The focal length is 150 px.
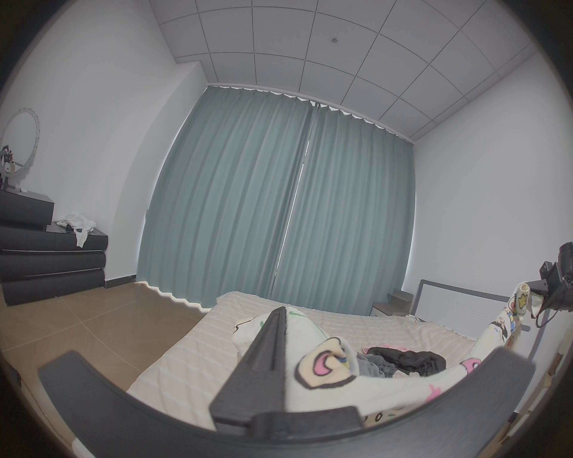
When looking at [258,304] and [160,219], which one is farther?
[160,219]

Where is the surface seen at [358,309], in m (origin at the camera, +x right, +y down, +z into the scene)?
(0.853, 0.957, 1.581)

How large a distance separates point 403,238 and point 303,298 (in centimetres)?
147.0

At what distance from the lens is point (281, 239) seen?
156.8 centimetres

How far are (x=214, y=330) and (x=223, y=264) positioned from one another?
3.021ft

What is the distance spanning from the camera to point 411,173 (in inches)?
70.47

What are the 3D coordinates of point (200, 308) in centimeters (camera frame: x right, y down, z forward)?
(-96.9, 90.5, 149.1)

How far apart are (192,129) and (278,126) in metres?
1.118

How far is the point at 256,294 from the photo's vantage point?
150.1cm

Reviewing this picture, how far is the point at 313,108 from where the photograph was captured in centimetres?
174.7

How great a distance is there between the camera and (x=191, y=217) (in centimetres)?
153.0

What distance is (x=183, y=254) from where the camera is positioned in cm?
149.8

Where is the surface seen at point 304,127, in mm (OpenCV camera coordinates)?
(233, -1251, 1703)

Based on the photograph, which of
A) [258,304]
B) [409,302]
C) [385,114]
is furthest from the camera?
[385,114]

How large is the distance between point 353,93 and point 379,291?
251.4 cm

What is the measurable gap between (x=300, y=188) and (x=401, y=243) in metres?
1.466

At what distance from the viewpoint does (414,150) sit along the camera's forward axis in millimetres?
1806

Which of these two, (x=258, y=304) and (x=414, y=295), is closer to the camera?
(x=258, y=304)

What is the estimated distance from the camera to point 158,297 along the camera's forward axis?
1351mm

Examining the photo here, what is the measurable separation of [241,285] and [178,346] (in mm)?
1049

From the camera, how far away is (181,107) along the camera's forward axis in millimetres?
1417

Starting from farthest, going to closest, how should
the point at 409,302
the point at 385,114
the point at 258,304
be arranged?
the point at 385,114, the point at 409,302, the point at 258,304
